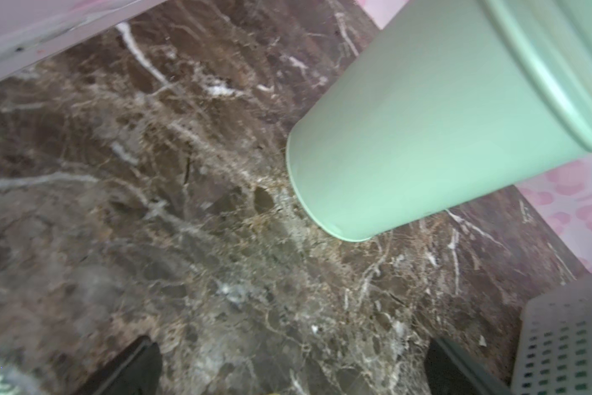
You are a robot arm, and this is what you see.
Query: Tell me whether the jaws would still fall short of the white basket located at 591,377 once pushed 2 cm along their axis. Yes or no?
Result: Yes.
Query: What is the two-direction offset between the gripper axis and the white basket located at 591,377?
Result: 0.196 m to the right, 0.097 m down.
